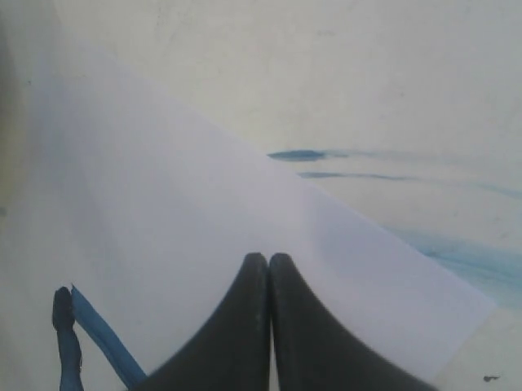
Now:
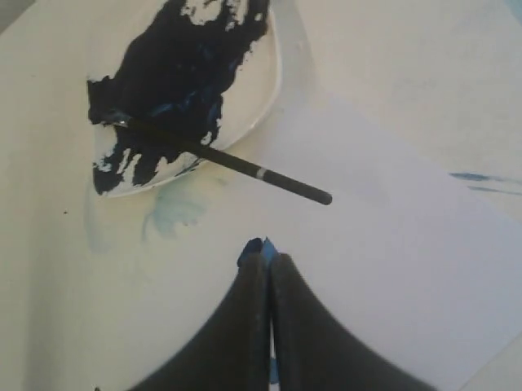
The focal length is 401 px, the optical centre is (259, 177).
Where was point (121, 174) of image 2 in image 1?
out of view
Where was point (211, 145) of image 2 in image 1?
out of view
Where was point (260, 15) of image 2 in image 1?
out of view
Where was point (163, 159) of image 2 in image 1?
out of view
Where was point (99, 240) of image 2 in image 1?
out of view
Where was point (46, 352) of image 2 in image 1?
out of view
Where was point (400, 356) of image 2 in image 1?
out of view
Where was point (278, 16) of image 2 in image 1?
out of view
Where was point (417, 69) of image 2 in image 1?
out of view
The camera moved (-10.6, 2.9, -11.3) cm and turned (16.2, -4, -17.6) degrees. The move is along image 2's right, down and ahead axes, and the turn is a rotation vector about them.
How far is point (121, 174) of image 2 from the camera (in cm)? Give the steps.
In image 1: out of view, so can't triangulate
Estimated depth ≈ 38.9 cm
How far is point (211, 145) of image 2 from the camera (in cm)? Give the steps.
In image 1: out of view, so can't triangulate
Estimated depth ≈ 34.0 cm
